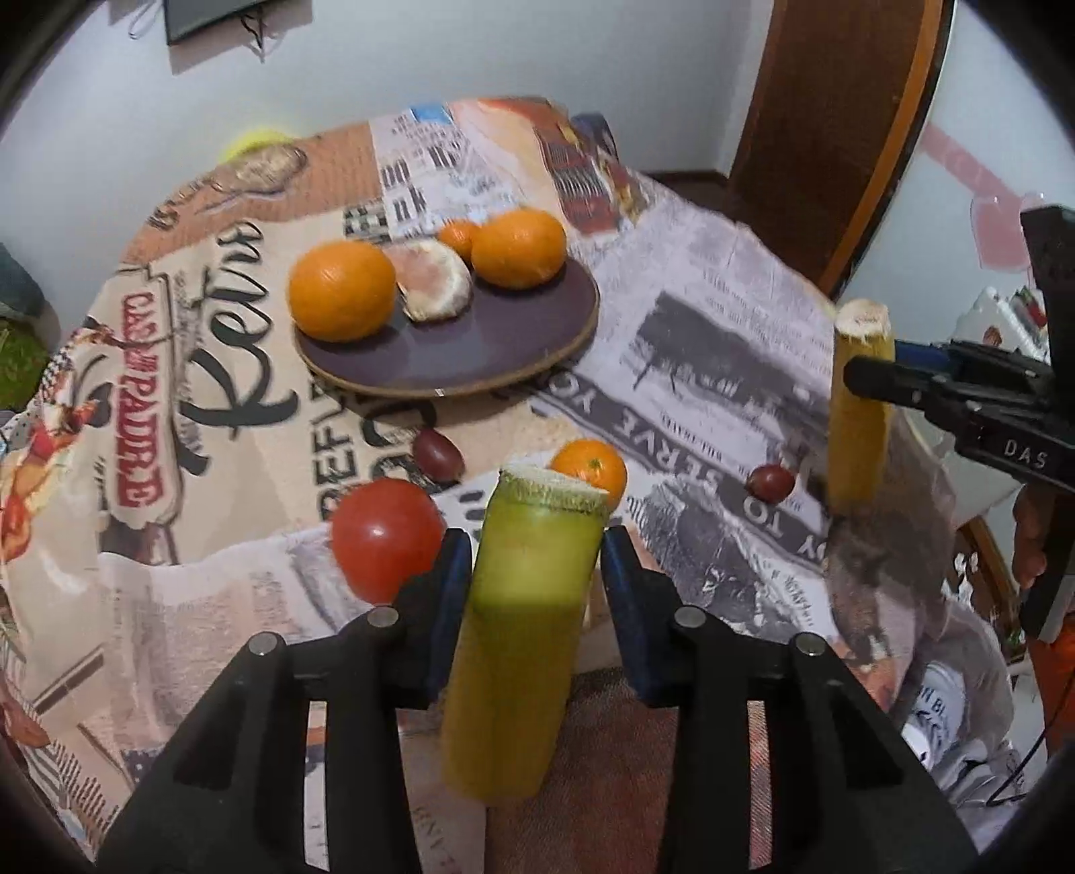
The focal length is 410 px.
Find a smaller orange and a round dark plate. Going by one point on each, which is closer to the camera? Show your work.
Smaller orange: at (591, 462), depth: about 16.8 cm
Round dark plate: at (509, 335), depth: about 24.0 cm
Compare the depths: 16.8 < 24.0
Answer: smaller orange
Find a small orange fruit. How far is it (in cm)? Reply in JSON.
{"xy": [341, 286], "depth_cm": 19.2}
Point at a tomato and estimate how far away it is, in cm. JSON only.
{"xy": [386, 526], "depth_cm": 13.6}
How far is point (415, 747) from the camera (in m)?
0.116
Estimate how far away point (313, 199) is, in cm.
34.1
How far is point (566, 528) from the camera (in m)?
0.105
